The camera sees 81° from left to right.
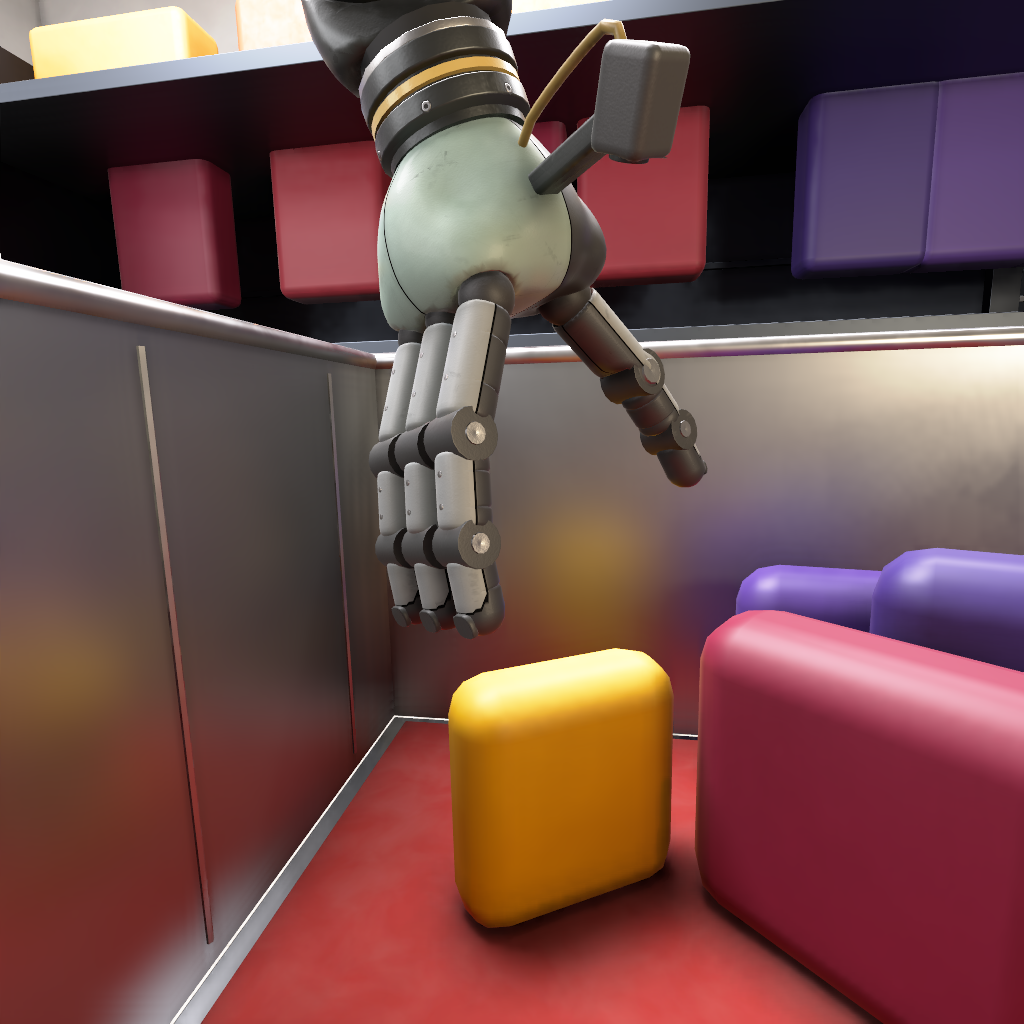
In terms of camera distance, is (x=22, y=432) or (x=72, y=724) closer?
(x=22, y=432)

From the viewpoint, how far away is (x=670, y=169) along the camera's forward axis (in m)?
1.488

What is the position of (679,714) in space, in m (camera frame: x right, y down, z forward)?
(0.187, 0.226, 0.663)

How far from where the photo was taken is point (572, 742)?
1.300 feet

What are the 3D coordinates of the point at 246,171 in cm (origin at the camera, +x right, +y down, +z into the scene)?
(-79.5, -101.9, 177.7)

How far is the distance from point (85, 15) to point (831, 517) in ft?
11.070

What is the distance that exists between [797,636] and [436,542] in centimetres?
27.9

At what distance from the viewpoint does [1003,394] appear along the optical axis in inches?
22.08

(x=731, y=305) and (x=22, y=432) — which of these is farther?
(x=731, y=305)

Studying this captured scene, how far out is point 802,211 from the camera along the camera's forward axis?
148.3cm

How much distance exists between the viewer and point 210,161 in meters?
1.704

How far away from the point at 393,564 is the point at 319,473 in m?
0.345

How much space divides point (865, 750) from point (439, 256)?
325mm

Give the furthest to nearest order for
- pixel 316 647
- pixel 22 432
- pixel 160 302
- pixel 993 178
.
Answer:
1. pixel 993 178
2. pixel 316 647
3. pixel 160 302
4. pixel 22 432

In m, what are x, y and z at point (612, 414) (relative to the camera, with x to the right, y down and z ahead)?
(0.106, -0.102, 0.623)

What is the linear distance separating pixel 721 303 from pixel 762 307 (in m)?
0.131

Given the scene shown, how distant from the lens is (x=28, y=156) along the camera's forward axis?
1647 mm

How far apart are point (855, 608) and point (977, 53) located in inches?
58.96

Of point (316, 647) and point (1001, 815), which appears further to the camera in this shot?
point (316, 647)

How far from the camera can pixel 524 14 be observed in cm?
116.3

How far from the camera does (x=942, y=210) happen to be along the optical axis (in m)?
1.406

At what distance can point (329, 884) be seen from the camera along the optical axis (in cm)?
45.2

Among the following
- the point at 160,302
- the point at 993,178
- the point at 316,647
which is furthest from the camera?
the point at 993,178
